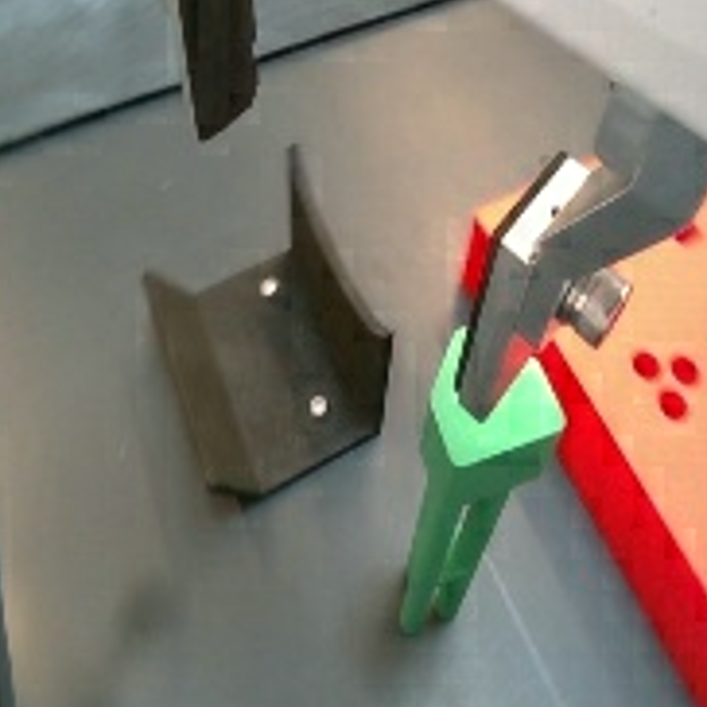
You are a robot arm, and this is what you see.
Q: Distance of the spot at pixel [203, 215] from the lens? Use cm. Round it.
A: 43 cm or so.
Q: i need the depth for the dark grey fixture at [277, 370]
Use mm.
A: It's roughly 373 mm from the lens.
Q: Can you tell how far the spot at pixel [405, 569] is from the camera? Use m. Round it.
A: Depth: 0.33 m.
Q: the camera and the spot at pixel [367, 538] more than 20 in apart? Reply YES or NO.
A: NO
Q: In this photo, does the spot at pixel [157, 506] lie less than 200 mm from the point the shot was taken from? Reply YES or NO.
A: NO
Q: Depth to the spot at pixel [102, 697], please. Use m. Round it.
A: 0.29 m.
